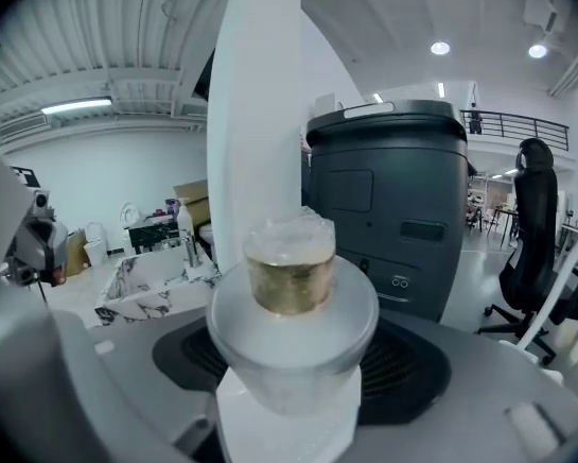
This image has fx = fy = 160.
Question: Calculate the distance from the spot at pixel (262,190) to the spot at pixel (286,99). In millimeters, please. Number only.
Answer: 302

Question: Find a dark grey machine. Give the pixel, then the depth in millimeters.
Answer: (388,196), 387 millimetres

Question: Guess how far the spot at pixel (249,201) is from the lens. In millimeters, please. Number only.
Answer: 416

